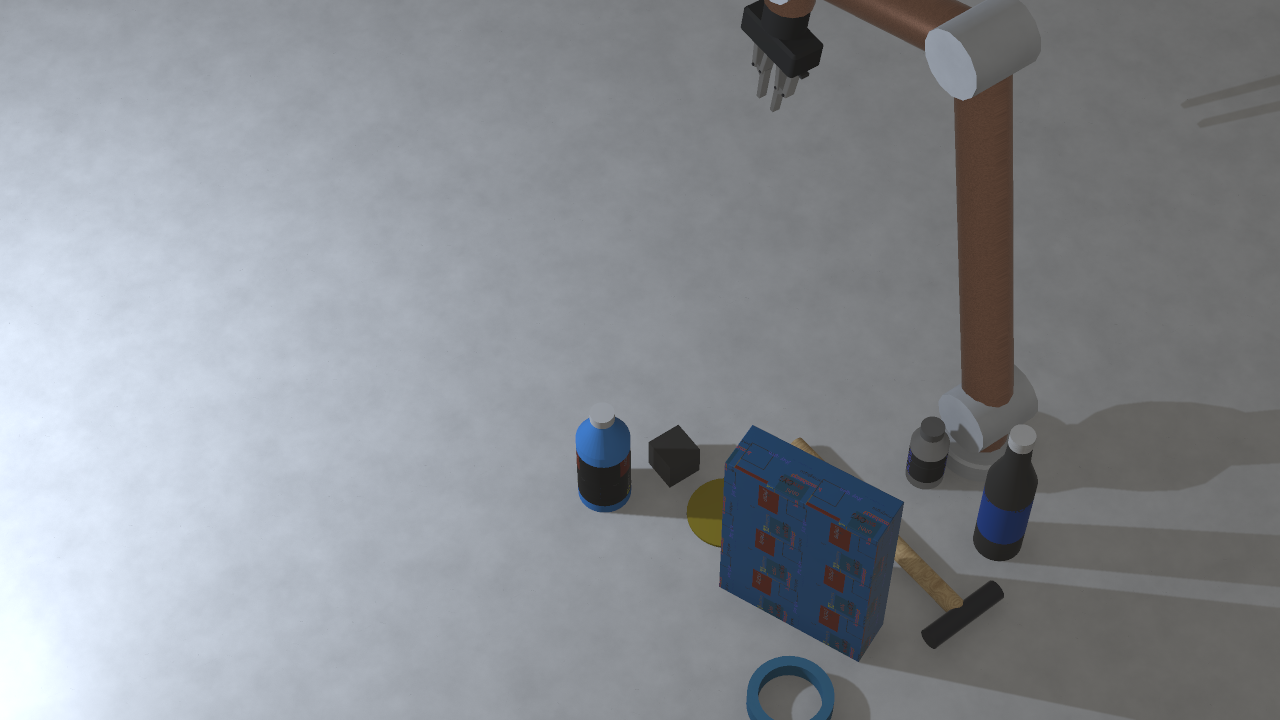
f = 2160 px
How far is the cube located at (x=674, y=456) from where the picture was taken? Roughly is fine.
About 9 feet
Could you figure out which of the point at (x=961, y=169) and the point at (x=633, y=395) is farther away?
The point at (x=633, y=395)
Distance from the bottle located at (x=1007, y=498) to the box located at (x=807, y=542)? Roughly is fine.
About 1 foot
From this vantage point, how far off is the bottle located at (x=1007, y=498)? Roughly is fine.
About 8 feet
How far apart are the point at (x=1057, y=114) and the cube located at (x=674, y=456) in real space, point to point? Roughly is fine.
About 3 feet
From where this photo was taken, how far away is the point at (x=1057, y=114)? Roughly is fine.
About 10 feet
